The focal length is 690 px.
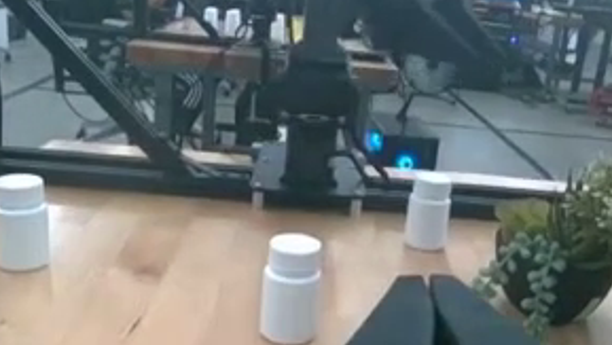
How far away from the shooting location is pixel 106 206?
28.08 inches

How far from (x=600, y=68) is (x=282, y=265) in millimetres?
4570

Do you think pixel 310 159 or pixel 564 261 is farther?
pixel 310 159

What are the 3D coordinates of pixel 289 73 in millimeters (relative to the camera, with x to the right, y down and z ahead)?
(-16, -100, 708)

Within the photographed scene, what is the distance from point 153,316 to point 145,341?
35 millimetres

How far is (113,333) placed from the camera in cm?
47.6

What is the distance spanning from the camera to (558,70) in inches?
179.07

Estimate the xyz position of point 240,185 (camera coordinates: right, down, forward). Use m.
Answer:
(-0.070, 0.015, 0.765)

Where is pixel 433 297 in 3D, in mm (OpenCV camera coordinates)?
(18, 17, 94)

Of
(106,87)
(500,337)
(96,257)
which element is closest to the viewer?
(500,337)

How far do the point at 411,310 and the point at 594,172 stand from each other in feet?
1.352

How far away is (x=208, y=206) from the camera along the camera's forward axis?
0.736m

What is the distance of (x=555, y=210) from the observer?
0.502m

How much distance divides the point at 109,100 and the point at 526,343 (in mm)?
707

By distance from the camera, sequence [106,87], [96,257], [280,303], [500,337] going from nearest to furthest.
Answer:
[500,337], [280,303], [96,257], [106,87]

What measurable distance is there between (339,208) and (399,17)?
0.260 m

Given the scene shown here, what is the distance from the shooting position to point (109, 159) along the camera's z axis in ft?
2.609

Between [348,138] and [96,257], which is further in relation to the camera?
[348,138]

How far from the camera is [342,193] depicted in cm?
75.3

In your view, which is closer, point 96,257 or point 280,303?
point 280,303

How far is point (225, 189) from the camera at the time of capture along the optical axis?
0.765 meters

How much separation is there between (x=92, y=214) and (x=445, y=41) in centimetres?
38.1

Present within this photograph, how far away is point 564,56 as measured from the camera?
4530mm
